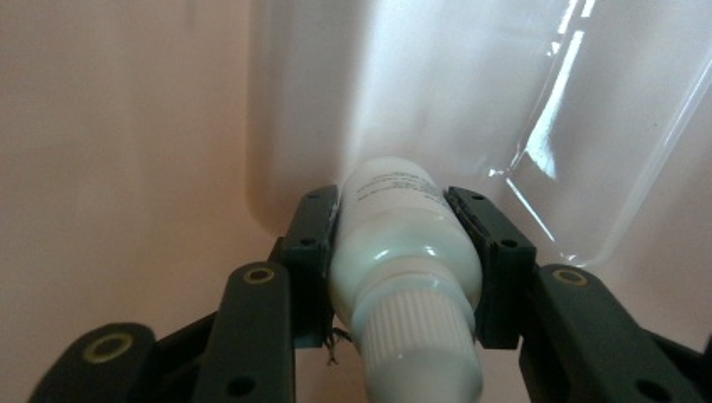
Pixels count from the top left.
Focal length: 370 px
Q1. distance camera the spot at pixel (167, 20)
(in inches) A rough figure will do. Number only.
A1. 4

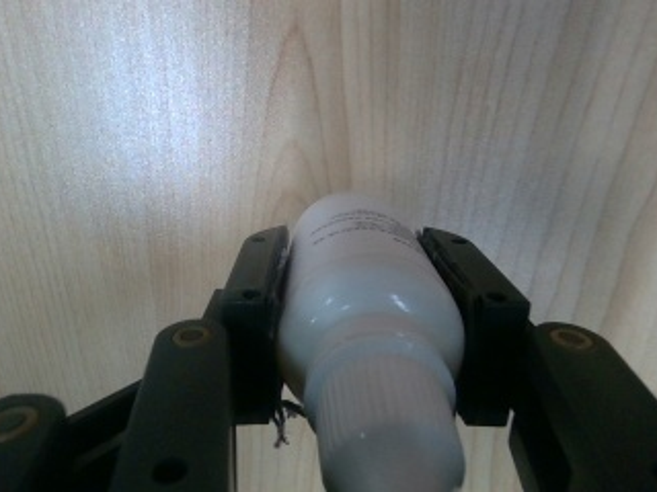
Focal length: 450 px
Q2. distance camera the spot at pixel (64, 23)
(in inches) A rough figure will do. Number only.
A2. 4

